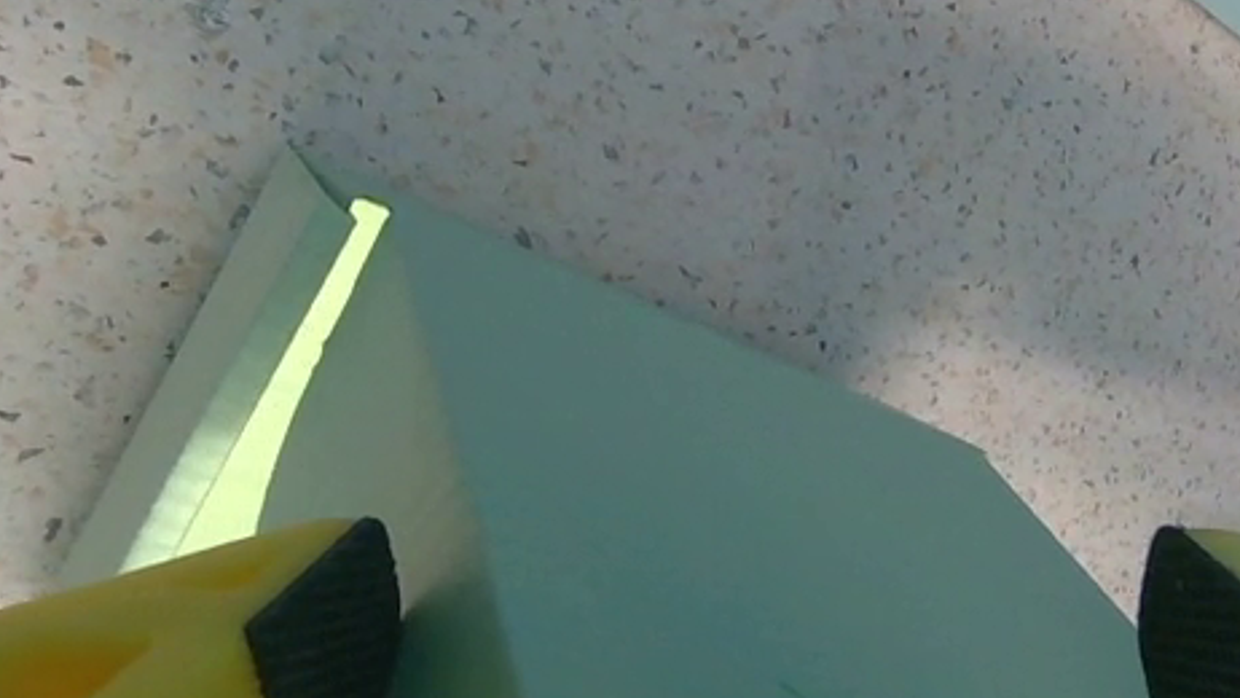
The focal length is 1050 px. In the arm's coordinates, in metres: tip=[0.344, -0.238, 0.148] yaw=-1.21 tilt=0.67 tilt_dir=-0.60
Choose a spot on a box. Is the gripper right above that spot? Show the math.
Box: pixel (704, 629)
Spot straight below the gripper: (561, 424)
Offset right in the picture ≈ 0.007 m
Offset up in the picture ≈ -0.019 m
Picture right, in the arm's axes = (cos(yaw), sin(yaw)) = (cos(-1.21), sin(-1.21)) = (0.353, -0.936)
Picture up, in the arm's axes = (-sin(yaw), cos(yaw)) = (0.936, 0.353)
Move = offset right × picture right + offset up × picture up = 0.007 × (0.353, -0.936) + (-0.019) × (0.936, 0.353) = (-0.015, -0.013) m
New position = tip + move = (0.344, -0.238) + (-0.015, -0.013) = (0.329, -0.251) m
Length of the move = √((-0.015)² + (-0.013)²) = 0.01985 m
Lined up (within 0.02 m)? 0.01985 < 0.02, so yes
